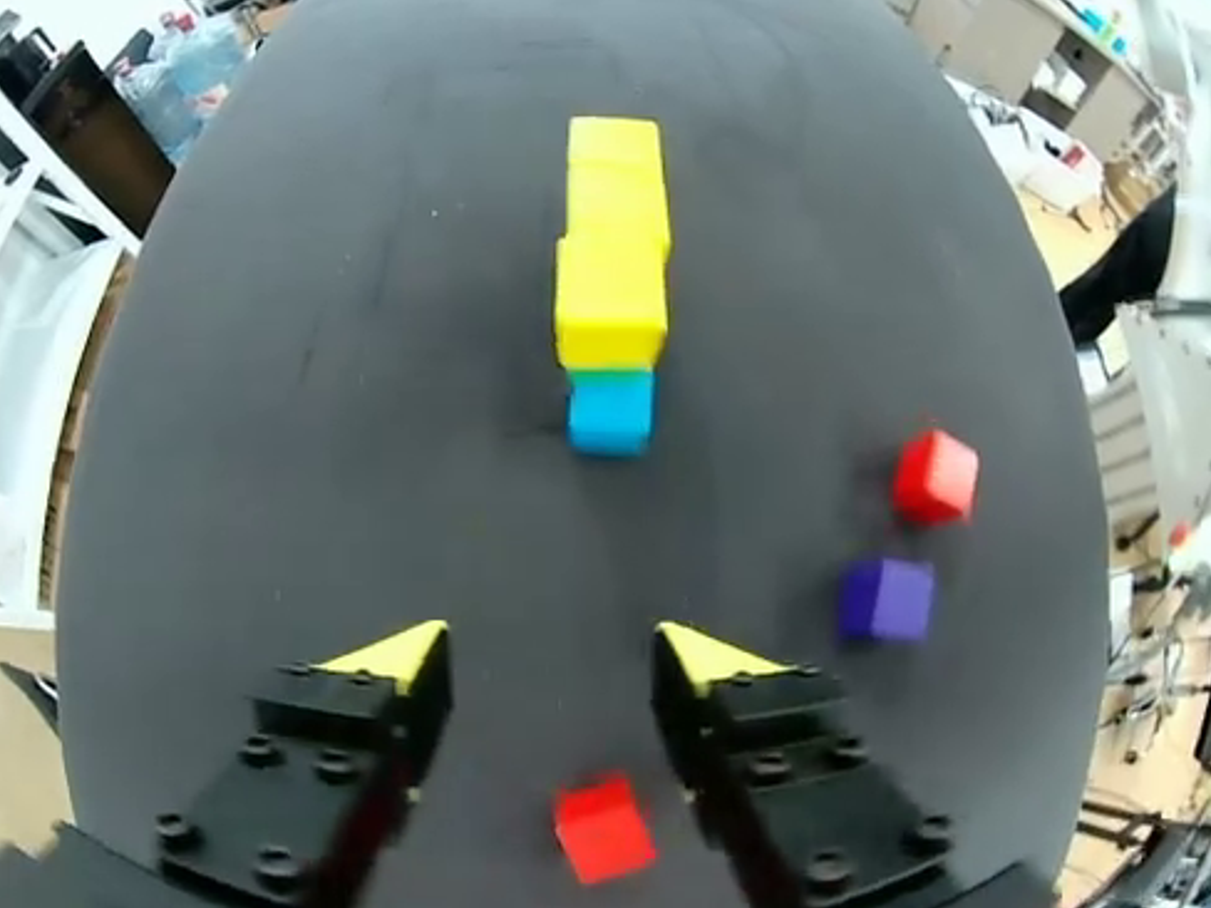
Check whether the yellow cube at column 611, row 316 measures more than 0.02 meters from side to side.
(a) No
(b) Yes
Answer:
b
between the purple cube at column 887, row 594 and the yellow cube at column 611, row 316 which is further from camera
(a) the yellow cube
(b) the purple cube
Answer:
b
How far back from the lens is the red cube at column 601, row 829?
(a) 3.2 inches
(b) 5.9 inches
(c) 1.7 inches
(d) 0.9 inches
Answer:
b
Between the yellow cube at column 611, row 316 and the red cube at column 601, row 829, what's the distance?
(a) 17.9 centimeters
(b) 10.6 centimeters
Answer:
a
